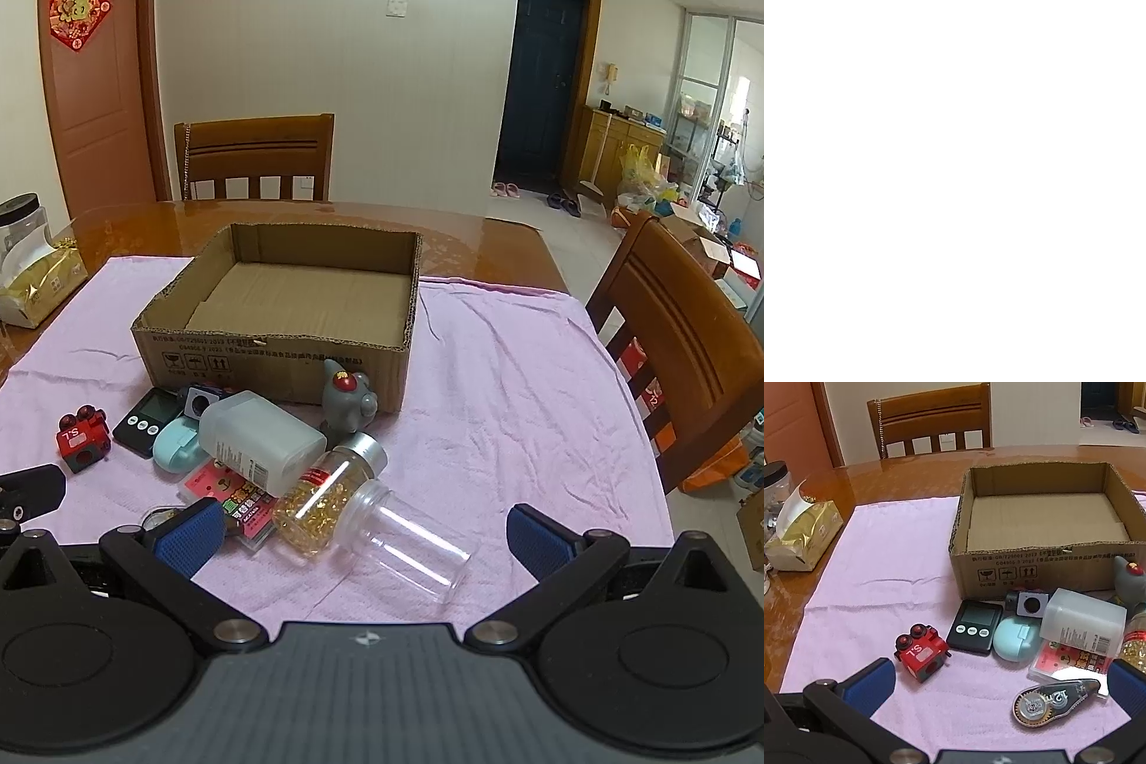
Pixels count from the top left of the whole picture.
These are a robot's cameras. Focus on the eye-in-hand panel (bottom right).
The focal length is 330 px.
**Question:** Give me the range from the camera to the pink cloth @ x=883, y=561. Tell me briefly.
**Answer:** The pink cloth @ x=883, y=561 sits about 0.472 m away.

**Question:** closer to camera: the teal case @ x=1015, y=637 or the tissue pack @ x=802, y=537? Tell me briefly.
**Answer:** The closer one is the teal case.

